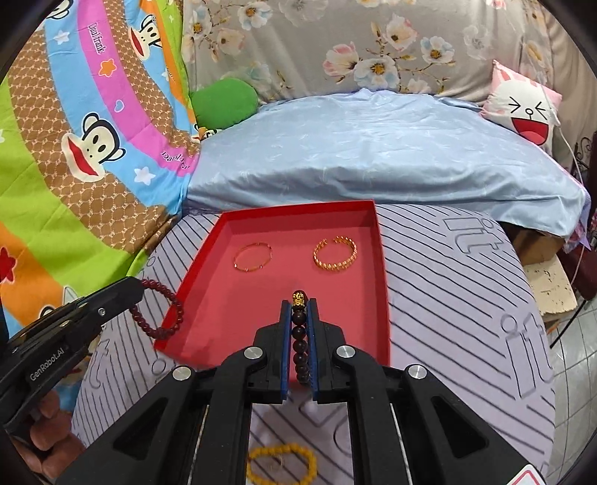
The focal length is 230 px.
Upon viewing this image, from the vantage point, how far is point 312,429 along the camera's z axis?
16.7 centimetres

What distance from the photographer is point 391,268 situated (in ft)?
0.911

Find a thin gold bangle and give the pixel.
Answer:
(253, 256)

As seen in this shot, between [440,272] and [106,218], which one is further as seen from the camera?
[106,218]

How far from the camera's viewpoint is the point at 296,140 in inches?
22.86

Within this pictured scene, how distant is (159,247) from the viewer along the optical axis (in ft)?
1.393

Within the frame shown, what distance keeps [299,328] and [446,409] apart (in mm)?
85

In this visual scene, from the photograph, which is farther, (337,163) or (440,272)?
(337,163)

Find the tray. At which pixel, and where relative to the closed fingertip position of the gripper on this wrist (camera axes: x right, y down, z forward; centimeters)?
(209, 332), offset (-11.5, 6.6, 13.4)

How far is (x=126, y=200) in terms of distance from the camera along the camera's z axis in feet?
1.423

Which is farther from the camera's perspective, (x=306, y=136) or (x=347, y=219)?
(x=306, y=136)

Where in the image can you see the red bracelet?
(161, 315)

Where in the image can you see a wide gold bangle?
[335,254]

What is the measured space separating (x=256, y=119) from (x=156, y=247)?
73.6 cm

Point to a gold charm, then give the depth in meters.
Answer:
(299, 300), 0.129 meters

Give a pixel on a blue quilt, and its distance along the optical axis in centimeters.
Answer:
(373,149), 46.5 centimeters

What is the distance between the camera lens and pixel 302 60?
82.4cm

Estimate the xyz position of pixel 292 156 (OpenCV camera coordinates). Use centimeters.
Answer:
(-1.6, -21.7, 50.3)

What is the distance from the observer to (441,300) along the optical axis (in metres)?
0.228

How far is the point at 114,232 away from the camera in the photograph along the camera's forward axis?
404mm

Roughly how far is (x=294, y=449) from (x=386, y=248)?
26.8cm

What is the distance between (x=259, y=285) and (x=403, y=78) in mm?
1159

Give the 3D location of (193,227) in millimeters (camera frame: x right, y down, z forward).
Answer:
(-224, -50, 448)
